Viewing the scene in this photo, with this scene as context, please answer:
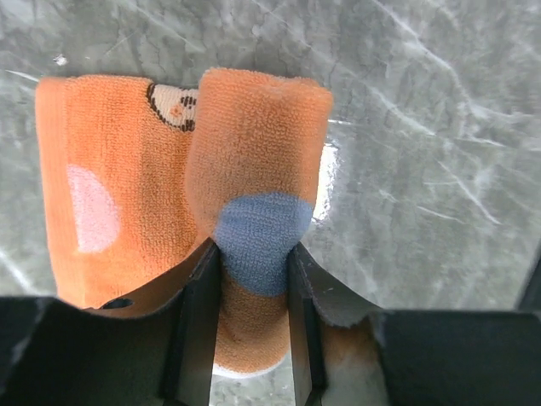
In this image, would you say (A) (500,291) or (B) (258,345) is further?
(A) (500,291)

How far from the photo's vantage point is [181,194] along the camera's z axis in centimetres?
15.2

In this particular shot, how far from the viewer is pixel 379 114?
6.21 inches

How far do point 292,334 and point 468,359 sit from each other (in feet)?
0.068

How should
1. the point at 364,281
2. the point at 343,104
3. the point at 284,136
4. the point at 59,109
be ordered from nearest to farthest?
the point at 284,136, the point at 59,109, the point at 343,104, the point at 364,281

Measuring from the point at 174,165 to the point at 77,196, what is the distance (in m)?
0.046

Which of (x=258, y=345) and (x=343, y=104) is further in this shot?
(x=343, y=104)

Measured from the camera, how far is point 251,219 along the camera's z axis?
0.391ft

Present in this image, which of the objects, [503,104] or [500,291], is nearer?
[503,104]

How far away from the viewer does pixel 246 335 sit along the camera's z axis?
0.128 meters

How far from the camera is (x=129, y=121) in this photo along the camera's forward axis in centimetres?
14.0

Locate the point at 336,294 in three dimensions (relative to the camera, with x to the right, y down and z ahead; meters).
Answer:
(0.017, 0.023, 0.085)

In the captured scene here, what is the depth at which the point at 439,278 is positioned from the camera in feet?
0.615

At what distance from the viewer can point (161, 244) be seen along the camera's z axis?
153 millimetres

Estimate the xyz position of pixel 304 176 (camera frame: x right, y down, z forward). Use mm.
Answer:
(12, -9, 122)

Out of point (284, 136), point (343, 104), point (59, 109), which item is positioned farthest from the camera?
point (343, 104)

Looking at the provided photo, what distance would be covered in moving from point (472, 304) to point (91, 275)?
0.210 metres

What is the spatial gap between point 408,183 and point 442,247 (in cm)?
4.4

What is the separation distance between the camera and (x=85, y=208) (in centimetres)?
14.8

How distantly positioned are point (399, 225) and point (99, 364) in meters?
0.165

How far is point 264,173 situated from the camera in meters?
0.116

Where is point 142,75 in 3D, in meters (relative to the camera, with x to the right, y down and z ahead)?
(-0.056, -0.056, 0.145)

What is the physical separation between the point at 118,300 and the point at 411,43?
15.5 centimetres
